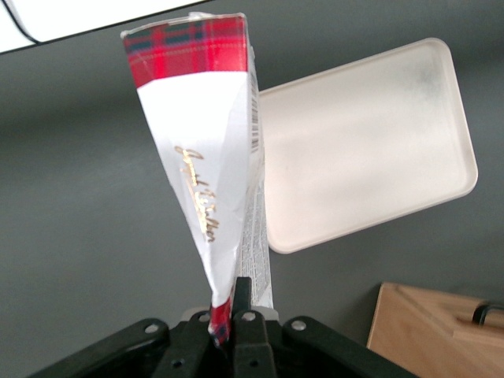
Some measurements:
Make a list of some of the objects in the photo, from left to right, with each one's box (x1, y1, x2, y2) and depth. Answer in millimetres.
1. white rectangular tray: [261, 39, 477, 253], 506 mm
2. wooden box: [368, 283, 504, 378], 396 mm

